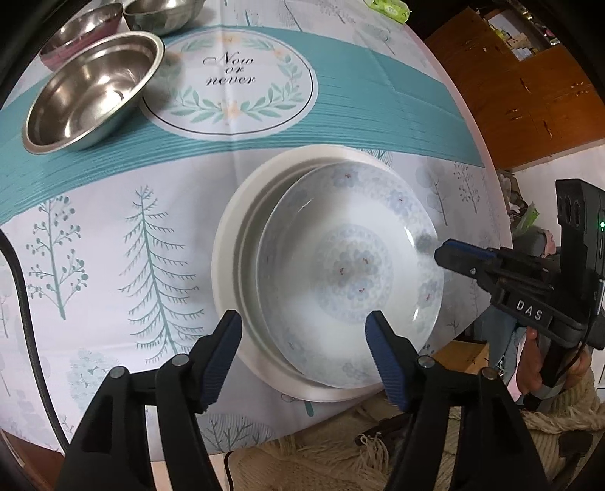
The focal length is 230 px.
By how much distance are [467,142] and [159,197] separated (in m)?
0.521

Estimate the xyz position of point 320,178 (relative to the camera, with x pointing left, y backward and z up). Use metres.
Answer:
(-0.014, -0.161, 0.057)

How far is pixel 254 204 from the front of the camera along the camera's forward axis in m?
0.159

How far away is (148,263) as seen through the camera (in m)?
0.144

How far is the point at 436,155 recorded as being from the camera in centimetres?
28.0

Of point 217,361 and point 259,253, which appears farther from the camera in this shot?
point 259,253

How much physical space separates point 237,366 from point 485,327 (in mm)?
1419

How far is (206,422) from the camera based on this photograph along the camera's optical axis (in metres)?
0.143

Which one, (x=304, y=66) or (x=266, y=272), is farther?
(x=304, y=66)

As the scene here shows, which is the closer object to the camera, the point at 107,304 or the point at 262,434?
the point at 107,304

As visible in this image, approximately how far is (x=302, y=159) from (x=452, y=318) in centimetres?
26.9

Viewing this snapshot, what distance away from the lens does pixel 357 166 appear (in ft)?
0.574

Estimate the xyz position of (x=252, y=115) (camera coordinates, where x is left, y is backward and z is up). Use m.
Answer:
(0.045, -0.184, 0.131)

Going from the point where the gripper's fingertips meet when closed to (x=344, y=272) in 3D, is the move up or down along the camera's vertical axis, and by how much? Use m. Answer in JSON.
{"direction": "up", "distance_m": 0.021}

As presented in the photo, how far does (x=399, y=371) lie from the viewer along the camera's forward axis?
7.1 cm

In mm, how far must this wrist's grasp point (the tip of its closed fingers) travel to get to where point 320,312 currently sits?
46

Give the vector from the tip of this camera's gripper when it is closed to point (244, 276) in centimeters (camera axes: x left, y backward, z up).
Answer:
(3.8, -2.3, 2.1)

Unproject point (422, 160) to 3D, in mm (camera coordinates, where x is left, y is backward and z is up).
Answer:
(-165, -264, 129)

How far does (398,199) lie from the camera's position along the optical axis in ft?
0.643

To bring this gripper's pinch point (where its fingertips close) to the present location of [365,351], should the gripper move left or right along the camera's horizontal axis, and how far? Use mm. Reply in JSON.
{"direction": "right", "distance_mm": 55}

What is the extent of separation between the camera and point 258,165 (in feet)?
0.597

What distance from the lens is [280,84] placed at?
198mm

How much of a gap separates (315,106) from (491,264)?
0.727 ft

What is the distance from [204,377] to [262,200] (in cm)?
12.5

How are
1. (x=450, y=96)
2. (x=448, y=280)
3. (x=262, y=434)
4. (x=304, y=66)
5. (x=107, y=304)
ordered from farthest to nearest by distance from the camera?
(x=450, y=96) → (x=448, y=280) → (x=304, y=66) → (x=262, y=434) → (x=107, y=304)

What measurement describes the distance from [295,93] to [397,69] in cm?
25.7

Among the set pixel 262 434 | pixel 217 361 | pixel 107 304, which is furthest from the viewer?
pixel 262 434
